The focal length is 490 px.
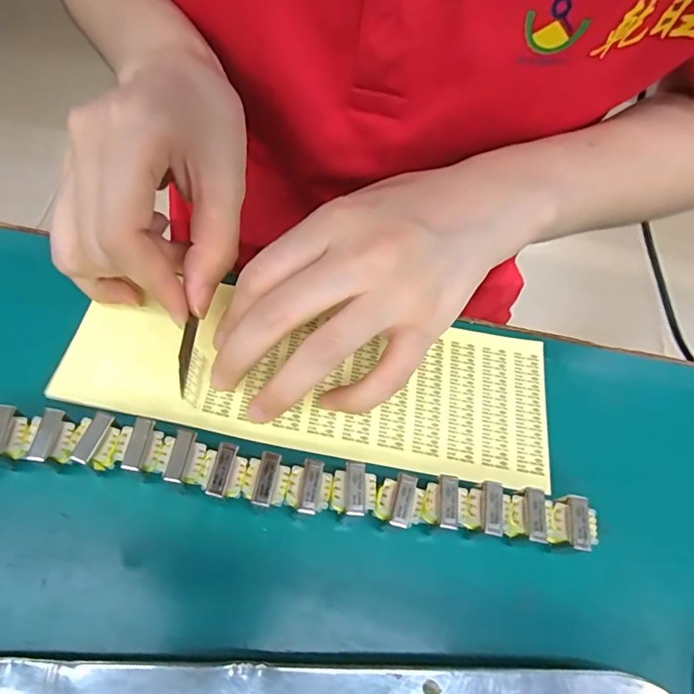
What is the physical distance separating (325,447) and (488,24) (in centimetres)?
18.7

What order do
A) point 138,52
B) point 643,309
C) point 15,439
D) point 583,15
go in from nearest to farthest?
point 15,439 → point 583,15 → point 138,52 → point 643,309

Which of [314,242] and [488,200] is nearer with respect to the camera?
[314,242]

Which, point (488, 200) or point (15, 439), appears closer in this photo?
point (15, 439)

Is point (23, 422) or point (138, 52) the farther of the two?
point (138, 52)

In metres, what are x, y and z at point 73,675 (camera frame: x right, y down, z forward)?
(-0.085, 0.102, 0.136)

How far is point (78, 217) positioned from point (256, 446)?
11.2cm

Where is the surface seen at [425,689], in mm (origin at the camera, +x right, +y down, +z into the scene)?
(24, 111, 153)

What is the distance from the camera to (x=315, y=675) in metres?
0.150

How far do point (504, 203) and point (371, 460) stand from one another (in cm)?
12.6

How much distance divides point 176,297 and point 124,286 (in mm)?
43

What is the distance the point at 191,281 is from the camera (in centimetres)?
19.3

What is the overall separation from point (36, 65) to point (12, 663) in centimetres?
200.5

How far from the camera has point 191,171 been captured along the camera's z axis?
0.636 ft

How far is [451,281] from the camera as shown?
21.1cm

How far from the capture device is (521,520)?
19.0 centimetres

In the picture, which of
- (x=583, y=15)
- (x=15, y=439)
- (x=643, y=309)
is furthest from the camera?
(x=643, y=309)

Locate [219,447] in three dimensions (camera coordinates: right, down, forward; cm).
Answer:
(-5.0, 3.9, 18.0)

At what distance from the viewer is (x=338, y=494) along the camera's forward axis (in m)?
0.183

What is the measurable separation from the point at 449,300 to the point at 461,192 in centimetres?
4.7

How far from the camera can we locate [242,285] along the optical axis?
19.4 cm

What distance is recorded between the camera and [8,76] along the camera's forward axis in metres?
1.525

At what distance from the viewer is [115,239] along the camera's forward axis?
0.168 m
